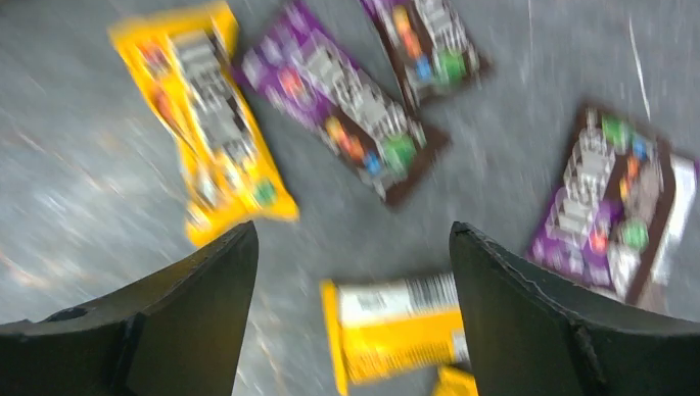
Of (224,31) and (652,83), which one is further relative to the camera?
(652,83)

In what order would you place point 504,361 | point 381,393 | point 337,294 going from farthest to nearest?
point 381,393 > point 337,294 > point 504,361

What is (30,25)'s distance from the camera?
24.7cm

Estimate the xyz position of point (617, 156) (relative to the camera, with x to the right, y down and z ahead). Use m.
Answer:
(0.173, -0.027, 0.279)

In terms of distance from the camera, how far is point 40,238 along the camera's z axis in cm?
25.6

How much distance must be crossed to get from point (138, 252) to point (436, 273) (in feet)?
0.612

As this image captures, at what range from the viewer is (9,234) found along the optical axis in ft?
0.833

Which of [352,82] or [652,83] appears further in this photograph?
[652,83]

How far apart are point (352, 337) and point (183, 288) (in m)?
0.191

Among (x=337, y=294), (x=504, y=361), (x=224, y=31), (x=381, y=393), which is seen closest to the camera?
(x=504, y=361)

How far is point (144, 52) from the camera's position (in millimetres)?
239

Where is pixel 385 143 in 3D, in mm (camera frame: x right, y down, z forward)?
(22, -33, 266)

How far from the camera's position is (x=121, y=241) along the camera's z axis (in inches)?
10.36

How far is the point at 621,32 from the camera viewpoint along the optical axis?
30.2 centimetres

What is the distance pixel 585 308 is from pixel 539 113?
25.0cm

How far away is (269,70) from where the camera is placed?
253mm

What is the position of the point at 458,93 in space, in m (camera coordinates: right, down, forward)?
(0.072, -0.069, 0.288)

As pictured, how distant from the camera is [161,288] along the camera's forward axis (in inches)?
3.55

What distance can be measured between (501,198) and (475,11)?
12.6 cm

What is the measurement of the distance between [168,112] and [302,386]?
186 mm

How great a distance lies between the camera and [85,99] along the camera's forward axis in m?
0.254

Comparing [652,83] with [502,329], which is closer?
[502,329]

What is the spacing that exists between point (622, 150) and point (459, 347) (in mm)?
164
